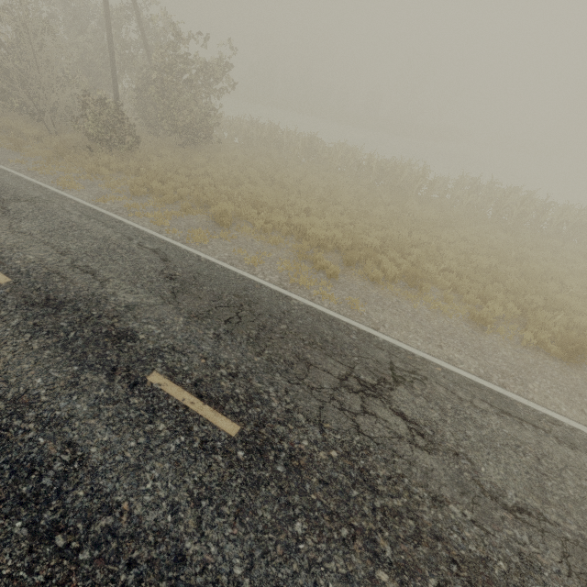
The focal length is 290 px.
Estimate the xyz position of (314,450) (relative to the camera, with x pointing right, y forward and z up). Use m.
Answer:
(0.30, 4.27, -2.29)

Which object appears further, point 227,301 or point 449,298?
point 449,298

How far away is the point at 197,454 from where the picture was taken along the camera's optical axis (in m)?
3.99

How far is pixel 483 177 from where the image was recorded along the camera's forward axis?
1095 inches

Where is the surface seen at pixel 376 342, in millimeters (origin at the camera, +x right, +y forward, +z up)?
(1829, 6469, -1081)

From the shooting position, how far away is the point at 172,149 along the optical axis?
16.0m

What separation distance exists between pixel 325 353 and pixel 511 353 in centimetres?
485

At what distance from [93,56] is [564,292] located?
27.7 m

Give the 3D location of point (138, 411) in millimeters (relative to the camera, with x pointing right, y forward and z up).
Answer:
(-2285, 4340, -1743)

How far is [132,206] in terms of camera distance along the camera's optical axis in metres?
10.3

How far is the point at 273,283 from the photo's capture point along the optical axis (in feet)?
25.8

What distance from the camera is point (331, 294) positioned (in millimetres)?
7867

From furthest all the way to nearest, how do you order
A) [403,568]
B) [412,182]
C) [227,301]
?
1. [412,182]
2. [227,301]
3. [403,568]

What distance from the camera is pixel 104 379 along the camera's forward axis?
4.66m

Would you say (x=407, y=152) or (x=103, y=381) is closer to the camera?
(x=103, y=381)

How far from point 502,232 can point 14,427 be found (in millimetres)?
17894

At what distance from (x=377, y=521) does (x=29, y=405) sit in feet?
16.4

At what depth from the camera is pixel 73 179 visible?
11.6 metres

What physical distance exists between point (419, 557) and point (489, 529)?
43.7 inches

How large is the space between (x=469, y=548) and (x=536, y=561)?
0.84 meters

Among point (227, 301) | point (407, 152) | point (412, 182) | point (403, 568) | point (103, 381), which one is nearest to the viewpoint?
point (403, 568)

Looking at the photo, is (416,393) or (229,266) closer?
(416,393)
